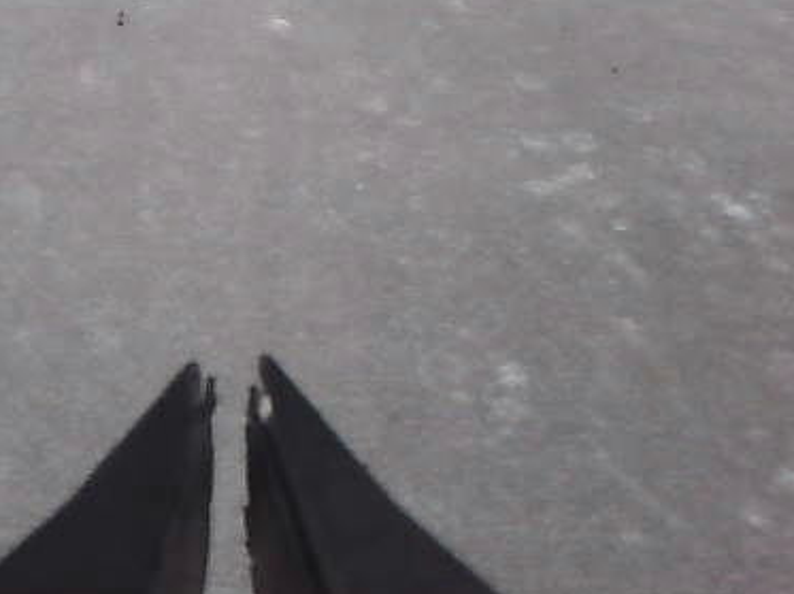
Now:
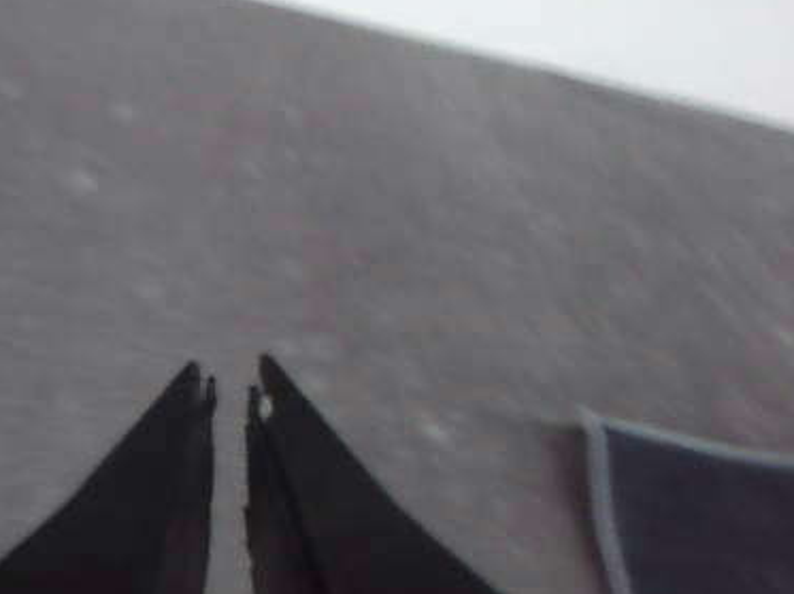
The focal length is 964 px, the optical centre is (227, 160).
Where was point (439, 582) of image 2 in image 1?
on the gripper
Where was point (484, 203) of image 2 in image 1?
[731, 17]
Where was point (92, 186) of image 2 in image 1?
[290, 25]
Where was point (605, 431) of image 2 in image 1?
out of view
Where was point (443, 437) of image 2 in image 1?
[740, 212]
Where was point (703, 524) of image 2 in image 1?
out of view
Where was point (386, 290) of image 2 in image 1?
[636, 93]
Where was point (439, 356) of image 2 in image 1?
[715, 144]
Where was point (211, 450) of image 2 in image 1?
on the gripper
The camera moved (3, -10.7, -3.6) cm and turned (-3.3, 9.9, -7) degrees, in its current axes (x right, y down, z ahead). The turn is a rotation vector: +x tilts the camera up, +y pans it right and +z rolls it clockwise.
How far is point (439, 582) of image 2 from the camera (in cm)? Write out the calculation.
Match in image 1: it moves with the camera, so can't triangulate
Depth ≈ 7.7 cm
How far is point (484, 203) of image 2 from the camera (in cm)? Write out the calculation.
Match in image 1: (731, 17)
Lens distortion: small
Without the rotation = (731, 17) rotated by (3.3, -9.9, 7) degrees = (554, 21)
Parallax in y = 21 − 203 = -182 px
Pixels from centre = 21 − 160 = -139 px
Depth = (focal length × move down − pixels from centre × move ahead) / parallax = (964 × (-10.7) − (-139) × (-3.6)) / (-182) = (-10314.8 − 500.4) / (-182) = -10815.2 / (-182) = 59.4 cm
